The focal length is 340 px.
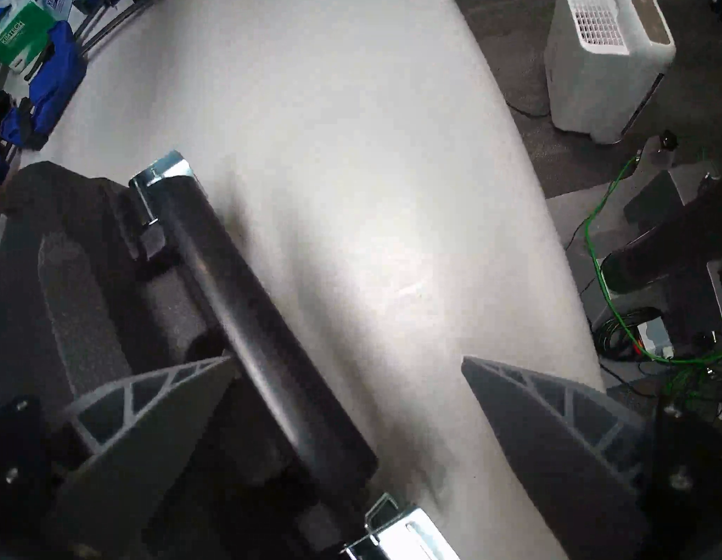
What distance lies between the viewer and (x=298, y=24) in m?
0.241

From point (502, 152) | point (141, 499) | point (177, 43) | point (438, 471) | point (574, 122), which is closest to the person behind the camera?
point (141, 499)

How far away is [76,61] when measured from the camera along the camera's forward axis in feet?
0.969

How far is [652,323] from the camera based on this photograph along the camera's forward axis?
2.395 feet

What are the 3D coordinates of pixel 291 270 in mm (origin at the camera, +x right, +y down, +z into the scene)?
(-41, -6, 203)

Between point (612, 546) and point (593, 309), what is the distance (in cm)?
92.1

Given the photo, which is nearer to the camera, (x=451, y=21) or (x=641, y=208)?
(x=451, y=21)

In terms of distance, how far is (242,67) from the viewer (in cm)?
24.5

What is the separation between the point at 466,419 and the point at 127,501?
5.86 inches

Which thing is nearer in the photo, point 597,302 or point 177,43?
point 177,43

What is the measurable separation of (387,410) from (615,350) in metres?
0.891

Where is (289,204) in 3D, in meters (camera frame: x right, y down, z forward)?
(-0.044, -0.047, 0.211)

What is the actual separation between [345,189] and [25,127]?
1.238 ft

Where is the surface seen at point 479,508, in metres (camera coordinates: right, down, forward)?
(0.058, 0.112, 0.157)

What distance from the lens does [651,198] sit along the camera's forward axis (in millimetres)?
738

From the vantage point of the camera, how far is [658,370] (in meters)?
0.802

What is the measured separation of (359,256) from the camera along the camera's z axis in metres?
0.194

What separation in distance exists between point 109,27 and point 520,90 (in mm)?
1204

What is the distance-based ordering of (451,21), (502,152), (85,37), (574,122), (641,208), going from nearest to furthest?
1. (502,152)
2. (451,21)
3. (85,37)
4. (641,208)
5. (574,122)

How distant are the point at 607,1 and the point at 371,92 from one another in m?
0.984

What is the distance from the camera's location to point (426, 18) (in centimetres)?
21.7

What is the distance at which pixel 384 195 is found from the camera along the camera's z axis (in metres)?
0.198
